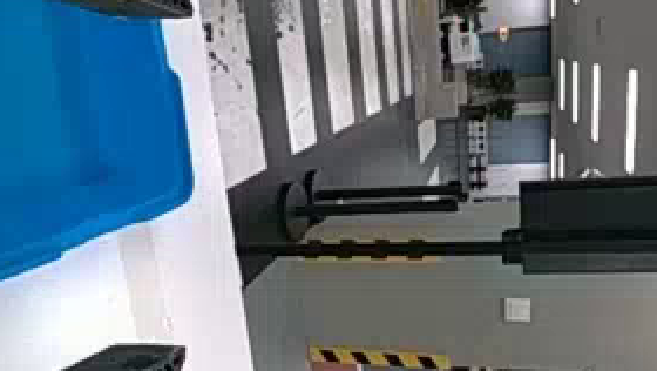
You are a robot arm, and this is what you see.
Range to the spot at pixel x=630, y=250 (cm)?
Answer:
Roughly 153.2 centimeters from the viewpoint.
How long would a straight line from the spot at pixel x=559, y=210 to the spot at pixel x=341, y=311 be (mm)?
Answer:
That's roughly 1474 millimeters.
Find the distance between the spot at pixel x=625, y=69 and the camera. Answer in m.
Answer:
Depth: 6.003 meters.
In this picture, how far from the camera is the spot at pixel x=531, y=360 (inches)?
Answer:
98.6 inches or so.
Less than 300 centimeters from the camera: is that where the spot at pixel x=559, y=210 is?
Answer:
Yep.
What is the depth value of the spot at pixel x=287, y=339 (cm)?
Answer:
Around 267.7 centimeters.
